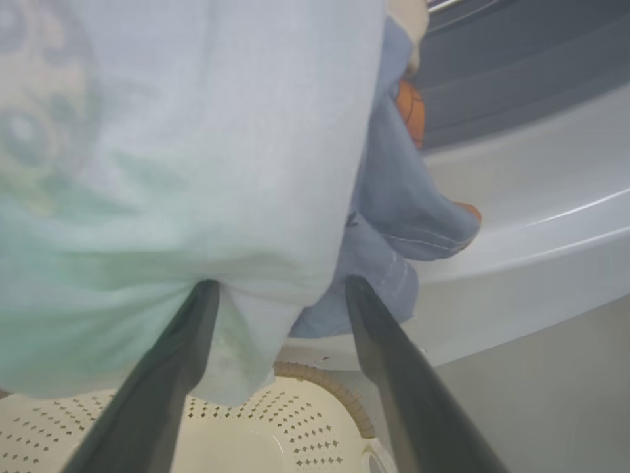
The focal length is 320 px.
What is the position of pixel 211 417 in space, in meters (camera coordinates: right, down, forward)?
(-0.094, 0.165, 0.286)

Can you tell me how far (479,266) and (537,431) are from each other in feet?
1.31

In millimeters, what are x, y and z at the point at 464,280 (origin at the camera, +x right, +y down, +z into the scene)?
(76, 22, 170)

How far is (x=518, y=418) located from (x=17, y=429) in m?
0.52

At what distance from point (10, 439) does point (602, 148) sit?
0.36 m

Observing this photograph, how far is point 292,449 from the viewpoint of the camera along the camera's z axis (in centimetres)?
28.0

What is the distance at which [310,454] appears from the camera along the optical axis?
0.875 ft

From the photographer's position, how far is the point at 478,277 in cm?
16.9

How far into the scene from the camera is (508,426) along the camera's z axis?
41.2 cm

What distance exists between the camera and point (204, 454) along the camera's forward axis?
271 mm

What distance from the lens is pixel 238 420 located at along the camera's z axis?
29.2 centimetres

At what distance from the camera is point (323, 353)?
0.29 meters

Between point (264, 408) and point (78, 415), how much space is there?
145 millimetres

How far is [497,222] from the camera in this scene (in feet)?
0.50
